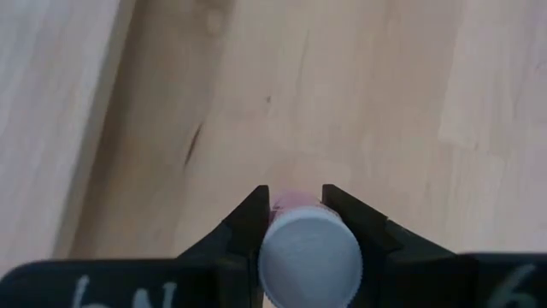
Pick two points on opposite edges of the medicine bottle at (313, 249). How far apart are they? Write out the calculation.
Physical span ≈ 2.4 cm
Edges: (260, 249), (359, 249)
Apparent span = 359 - 260 = 99 px
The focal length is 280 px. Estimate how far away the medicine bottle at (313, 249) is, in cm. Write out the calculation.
Depth = focal length · physical span / apparent span = 280 · 2.4 / 99 = 6.8 cm
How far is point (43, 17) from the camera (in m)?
0.123
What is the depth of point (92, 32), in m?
0.123
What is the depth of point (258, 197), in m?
0.093
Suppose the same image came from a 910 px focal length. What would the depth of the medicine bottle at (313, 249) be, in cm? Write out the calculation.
Depth = focal length · physical span / apparent span = 910 · 2.4 / 99 = 22.1 cm
